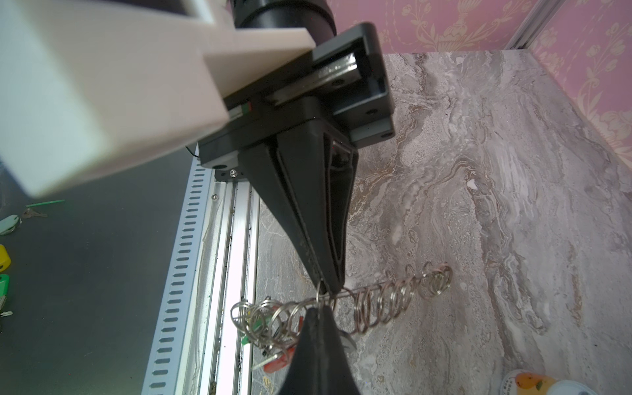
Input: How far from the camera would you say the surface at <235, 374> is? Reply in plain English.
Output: The surface at <235, 374> sits 28.2 cm from the camera.
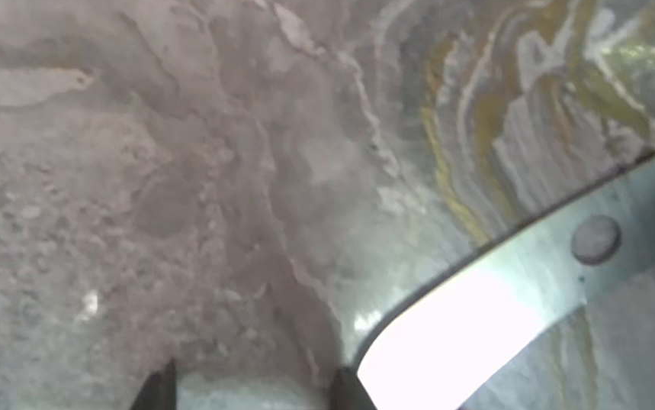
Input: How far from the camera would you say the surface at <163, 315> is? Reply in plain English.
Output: The surface at <163, 315> sits 9.5 cm from the camera.
